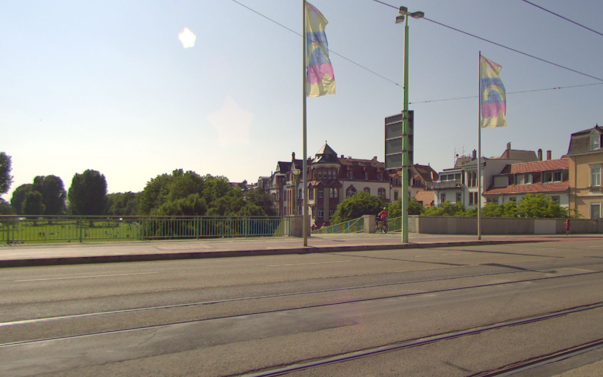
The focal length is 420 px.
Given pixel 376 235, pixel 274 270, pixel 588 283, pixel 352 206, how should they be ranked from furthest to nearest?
pixel 352 206 → pixel 376 235 → pixel 274 270 → pixel 588 283

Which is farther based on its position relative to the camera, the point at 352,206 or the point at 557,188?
the point at 352,206

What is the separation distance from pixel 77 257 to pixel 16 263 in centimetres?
151

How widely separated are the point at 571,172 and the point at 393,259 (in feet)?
148

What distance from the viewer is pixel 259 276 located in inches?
368

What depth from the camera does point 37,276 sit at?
29.8 feet

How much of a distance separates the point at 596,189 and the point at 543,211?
37.9 ft

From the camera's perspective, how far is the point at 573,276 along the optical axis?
912cm

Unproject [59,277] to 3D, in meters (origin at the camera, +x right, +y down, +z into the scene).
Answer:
(-5.08, 1.81, 8.73)

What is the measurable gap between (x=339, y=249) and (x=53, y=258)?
383 inches

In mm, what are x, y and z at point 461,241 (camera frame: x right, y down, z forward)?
(8182, 2612, 21141)

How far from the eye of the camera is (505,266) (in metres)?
10.6

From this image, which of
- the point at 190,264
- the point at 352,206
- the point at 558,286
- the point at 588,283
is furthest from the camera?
the point at 352,206

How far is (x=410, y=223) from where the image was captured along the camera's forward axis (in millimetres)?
26998

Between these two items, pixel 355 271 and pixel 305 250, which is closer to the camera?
pixel 355 271

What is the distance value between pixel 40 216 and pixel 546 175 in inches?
2244

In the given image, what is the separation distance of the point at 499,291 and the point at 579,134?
49.5 meters

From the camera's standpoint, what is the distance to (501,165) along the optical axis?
6074 cm

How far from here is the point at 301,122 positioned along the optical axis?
17.3m

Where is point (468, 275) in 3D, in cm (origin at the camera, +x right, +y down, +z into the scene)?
(370, 185, 911)

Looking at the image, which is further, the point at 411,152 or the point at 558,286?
the point at 411,152

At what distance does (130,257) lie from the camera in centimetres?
1309

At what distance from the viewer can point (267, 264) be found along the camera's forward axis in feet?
37.2
